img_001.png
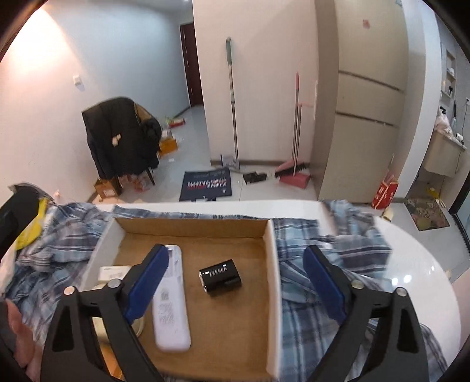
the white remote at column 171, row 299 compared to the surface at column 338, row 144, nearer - the white remote at column 171, row 299
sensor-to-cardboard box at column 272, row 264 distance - 18.3 cm
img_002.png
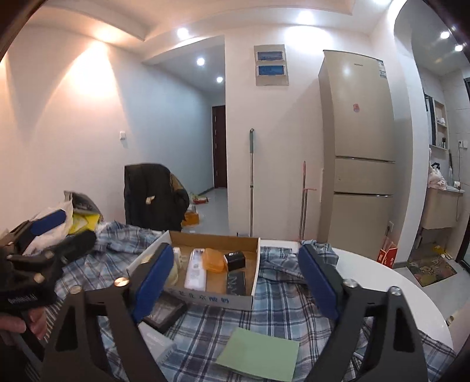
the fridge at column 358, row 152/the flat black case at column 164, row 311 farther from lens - the fridge
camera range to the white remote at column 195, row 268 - 33.6 cm
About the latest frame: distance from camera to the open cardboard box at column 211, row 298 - 25.2 cm
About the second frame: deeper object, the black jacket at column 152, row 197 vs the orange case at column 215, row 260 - the black jacket
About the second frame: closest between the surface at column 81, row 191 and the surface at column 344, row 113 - the surface at column 344, row 113
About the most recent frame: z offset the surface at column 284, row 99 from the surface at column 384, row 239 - 43.1 cm
